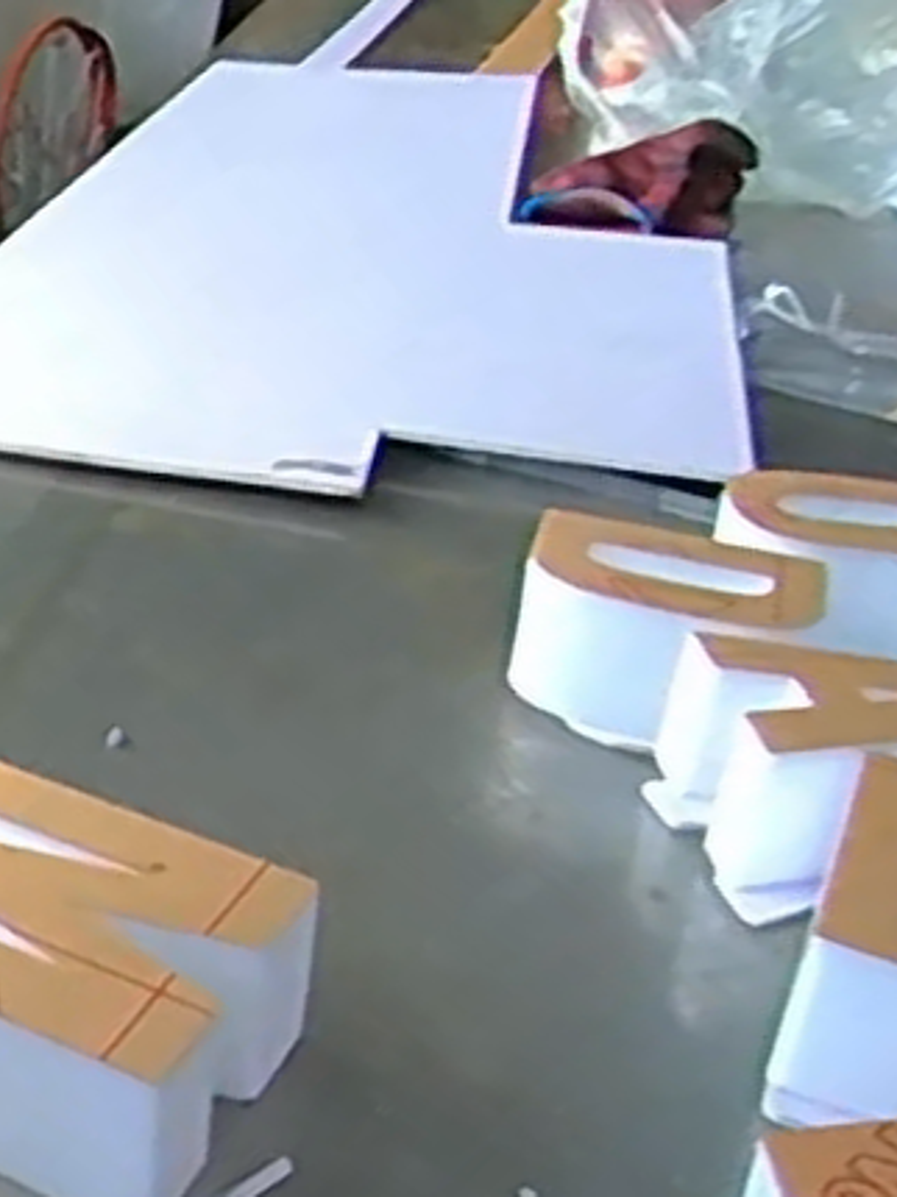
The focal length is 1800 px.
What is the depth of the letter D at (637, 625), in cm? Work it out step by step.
Opposite edges: (528, 553), (821, 619)
Real span ≈ 8.8 cm
Apparent span = √((821 - 528)² + (619 - 553)²) = 300 px
Depth = focal length × real span / apparent span = 1800 × 8.8 / 300 = 52.8 cm
